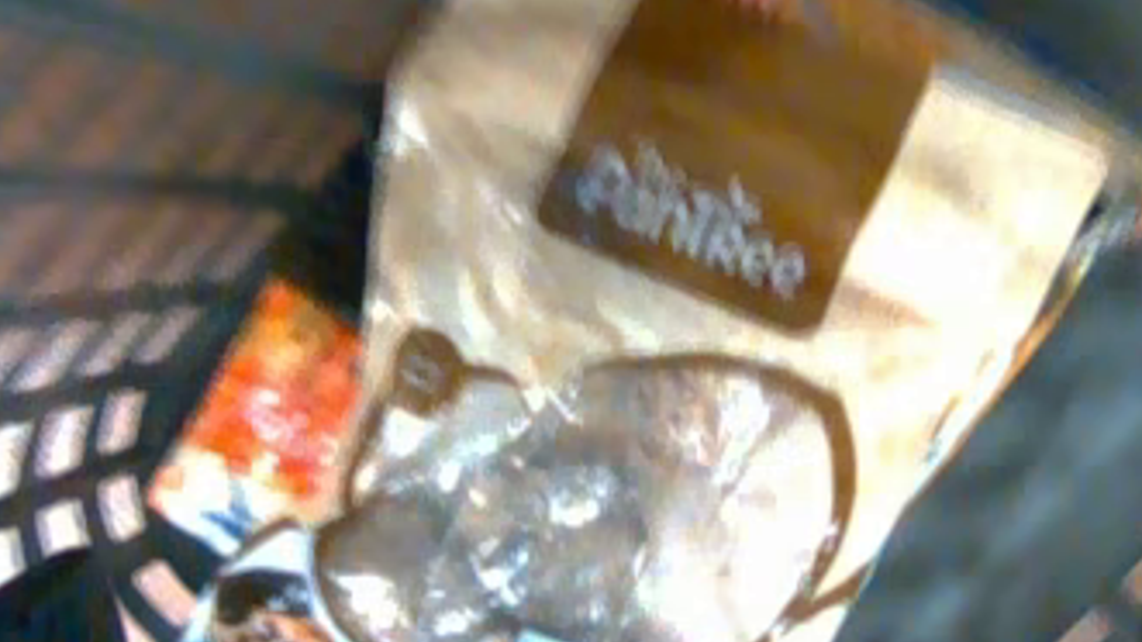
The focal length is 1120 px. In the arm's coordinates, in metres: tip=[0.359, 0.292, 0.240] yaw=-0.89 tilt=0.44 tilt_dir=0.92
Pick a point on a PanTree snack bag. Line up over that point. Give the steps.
PanTree snack bag: pixel (733, 219)
Where the gripper would land: (712, 335)
Error right in the picture ≈ 0.004 m
Error up in the picture ≈ 0.026 m
Picture right, in the arm's axes = (cos(yaw), sin(yaw)) = (cos(-0.89), sin(-0.89)) = (0.629, -0.777)
Picture up, in the arm's axes = (-sin(yaw), cos(yaw)) = (0.777, 0.629)
Move = error right × picture right + error up × picture up = 0.004 × (0.629, -0.777) + 0.026 × (0.777, 0.629) = (0.023, 0.013) m
Goal = tip + move = (0.359, 0.292) + (0.023, 0.013) = (0.382, 0.305) m
Length of the move = √(0.023² + 0.013²) = 0.026 m
Lined up before the move (within 0.02 m)? 0.026 ≥ 0.02, so no
